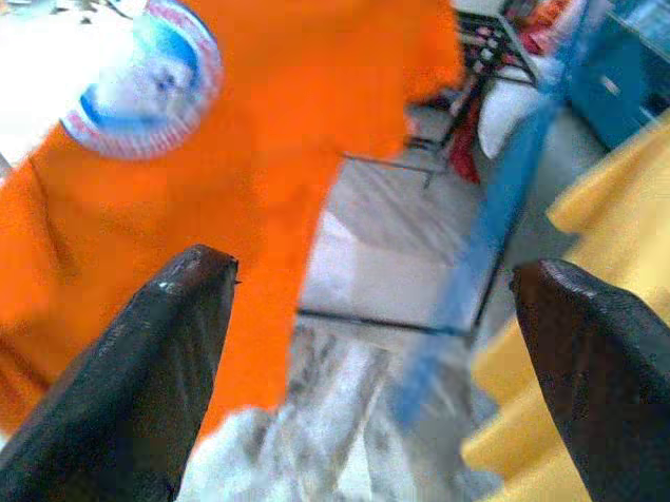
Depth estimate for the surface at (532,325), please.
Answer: 3.7 inches
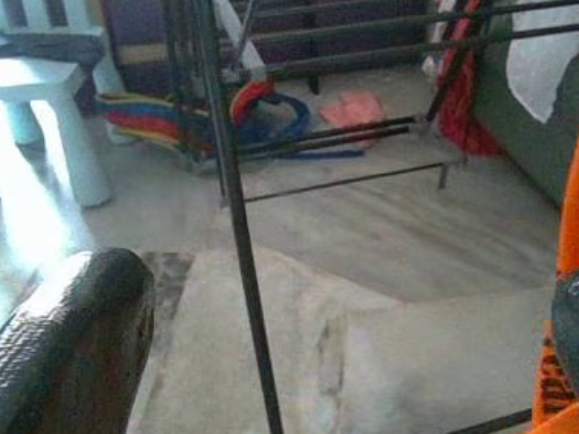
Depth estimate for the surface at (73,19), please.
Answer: 52.8 inches
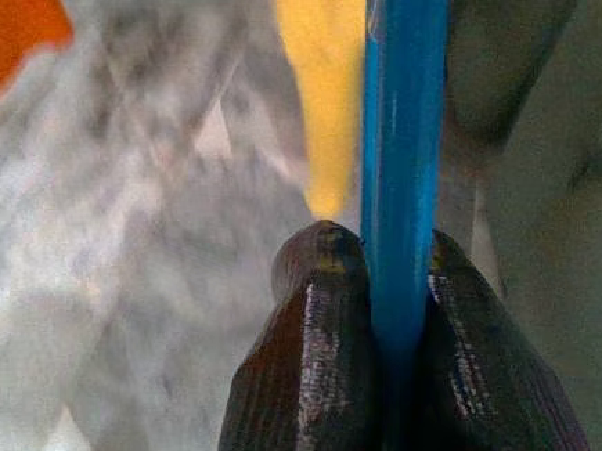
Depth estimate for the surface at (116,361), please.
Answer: 31.4 inches
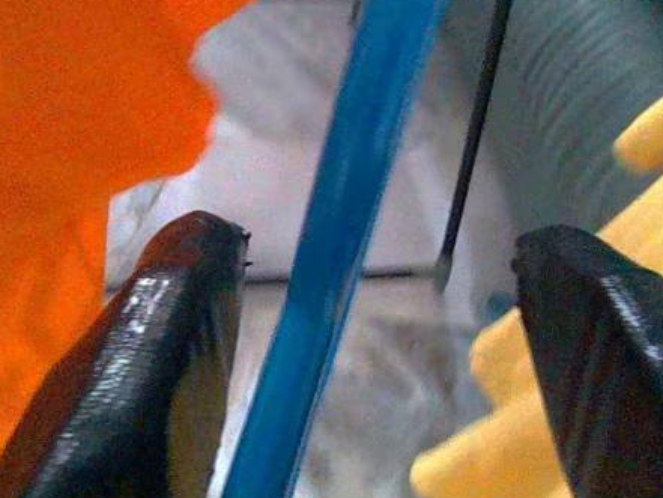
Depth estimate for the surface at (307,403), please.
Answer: 3.9 inches
